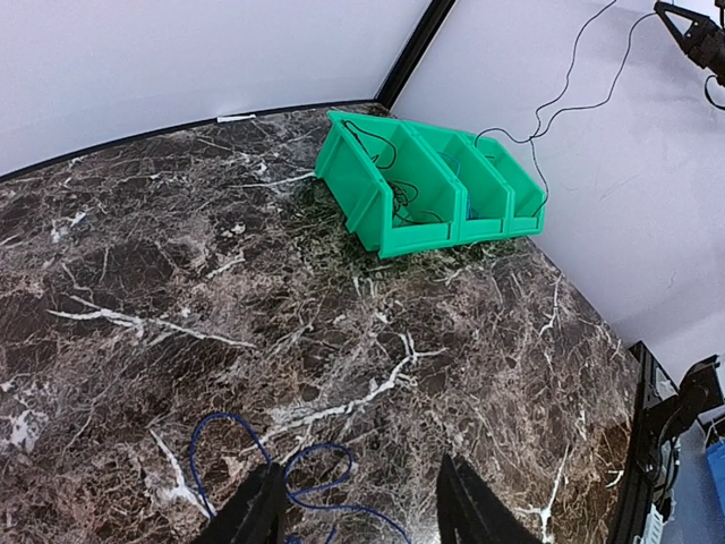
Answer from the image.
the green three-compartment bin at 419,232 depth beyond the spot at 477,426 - 7cm
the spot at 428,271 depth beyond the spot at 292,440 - 19cm
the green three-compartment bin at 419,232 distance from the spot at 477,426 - 21cm
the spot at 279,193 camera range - 42cm
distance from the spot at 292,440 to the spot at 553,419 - 30cm
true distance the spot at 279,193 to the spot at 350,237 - 9cm
